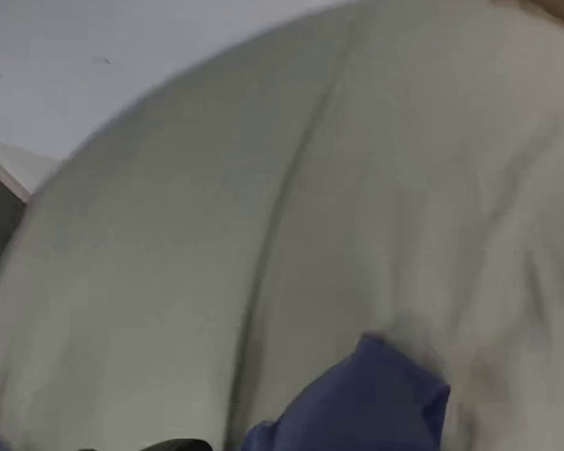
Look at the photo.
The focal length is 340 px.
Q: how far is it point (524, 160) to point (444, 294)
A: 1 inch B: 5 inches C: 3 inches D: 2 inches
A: B
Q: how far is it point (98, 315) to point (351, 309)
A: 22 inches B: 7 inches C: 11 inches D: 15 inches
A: C
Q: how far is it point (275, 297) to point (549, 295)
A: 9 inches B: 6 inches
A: B
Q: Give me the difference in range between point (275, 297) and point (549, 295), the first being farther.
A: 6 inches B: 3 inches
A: B
